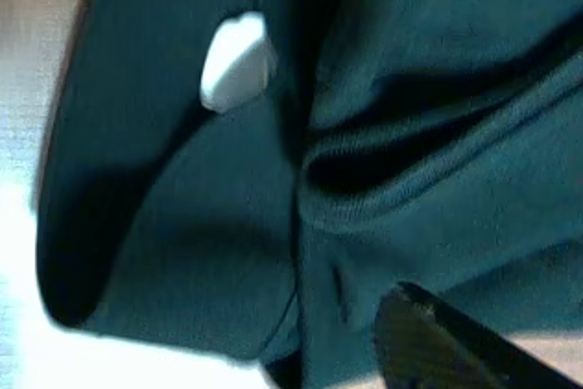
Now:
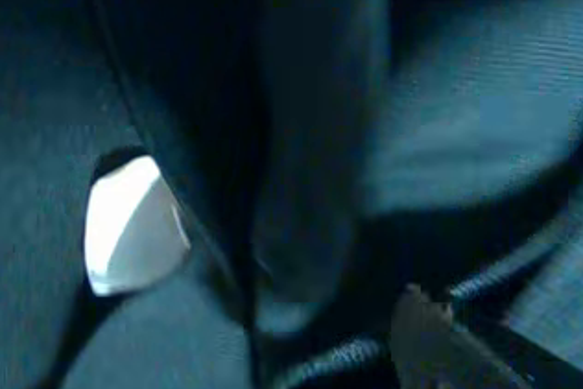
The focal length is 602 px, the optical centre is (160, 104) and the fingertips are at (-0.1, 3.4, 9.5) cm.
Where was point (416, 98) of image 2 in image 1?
out of view
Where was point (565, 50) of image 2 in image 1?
out of view
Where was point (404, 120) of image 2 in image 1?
[417, 7]
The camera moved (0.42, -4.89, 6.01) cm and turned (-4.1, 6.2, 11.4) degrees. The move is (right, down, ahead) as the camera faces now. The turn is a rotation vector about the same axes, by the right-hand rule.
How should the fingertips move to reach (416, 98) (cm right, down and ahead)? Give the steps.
Same point in image 1: out of view, so can't triangulate
Depth ~ 9.5 cm
Right of the camera = (x - centre x) * depth / focal length = (416 - 160) * 9.5 / 602 = 4.0 cm
Down from the camera = (y - centre y) * depth / focal length = (98 - 104) * 9.5 / 602 = -0.1 cm
From the fingertips = (right, down, depth) - fingertips = (4.0, -0.1, 9.5) - (-0.1, 3.4, 9.5) = (4.1, -3.5, 0.0) cm
Between the fingers? no
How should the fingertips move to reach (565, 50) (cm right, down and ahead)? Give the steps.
Same point in image 1: out of view, so can't triangulate
Depth ~ 9.8 cm
Right of the camera = (x - centre x) * depth / focal length = (565 - 160) * 9.8 / 602 = 6.6 cm
Down from the camera = (y - centre y) * depth / focal length = (50 - 104) * 9.8 / 602 = -0.9 cm
From the fingertips = (right, down, depth) - fingertips = (6.6, -0.9, 9.8) - (-0.1, 3.4, 9.5) = (6.7, -4.3, 0.3) cm
Between the fingers? no
